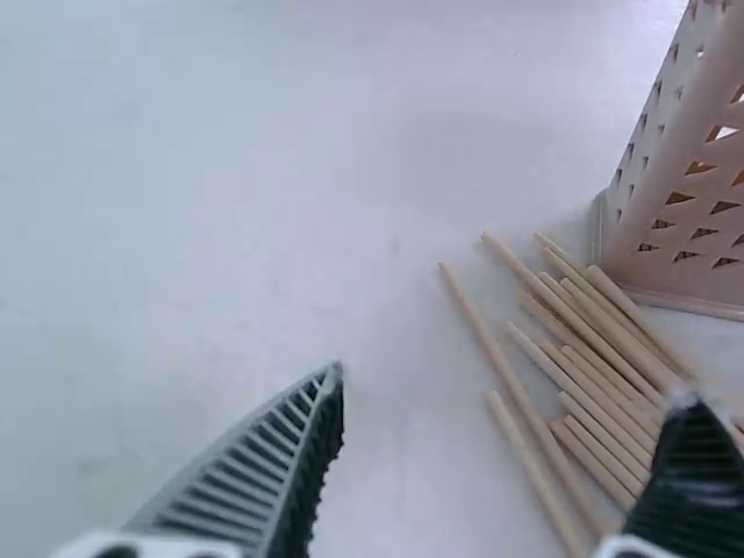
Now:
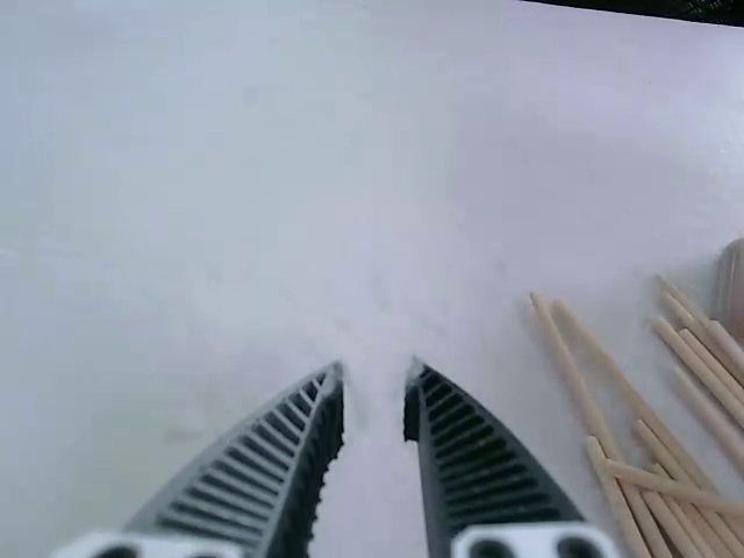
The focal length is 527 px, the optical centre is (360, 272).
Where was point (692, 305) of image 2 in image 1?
[570, 254]
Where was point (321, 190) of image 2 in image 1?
[218, 199]
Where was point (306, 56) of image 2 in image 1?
[187, 68]
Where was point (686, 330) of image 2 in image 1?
[566, 279]
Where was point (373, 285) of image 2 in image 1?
[280, 284]
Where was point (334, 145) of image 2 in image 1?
[226, 154]
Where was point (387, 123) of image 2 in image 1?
[276, 125]
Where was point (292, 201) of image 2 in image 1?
[191, 215]
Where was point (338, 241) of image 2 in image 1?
[241, 247]
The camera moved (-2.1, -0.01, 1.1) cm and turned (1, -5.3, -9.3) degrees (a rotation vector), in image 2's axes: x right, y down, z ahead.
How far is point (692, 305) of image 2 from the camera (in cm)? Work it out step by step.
Same point in image 1: (570, 254)
Lens distortion: small
With the camera's turn undone = (570, 254) rotated by (-1, 5.3, 9.3) degrees = (628, 302)
Parallax in x = 628 - 692 = -64 px
Pixels from centre = 628 - 360 = 268 px
Depth = (focal length · move right - pixels from centre · move ahead) / parallax = (527 · (-2.1) - 268 · 1.1) / (-64) = (-1106.7 - 294.8) / (-64) = -1401.5 / (-64) = 21.9 cm
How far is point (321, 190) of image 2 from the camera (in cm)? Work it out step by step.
Same point in image 1: (218, 199)
Lens distortion: small
With the camera's turn undone = (218, 199) rotated by (-1, 5.3, 9.3) degrees = (282, 192)
Parallax in x = 282 - 321 = -39 px
Pixels from centre = 282 - 360 = -78 px
Depth = (focal length · move right - pixels from centre · move ahead) / parallax = (527 · (-2.1) - (-78) · 1.1) / (-39) = (-1106.7 - (-85.8)) / (-39) = -1020.9 / (-39) = 26.2 cm
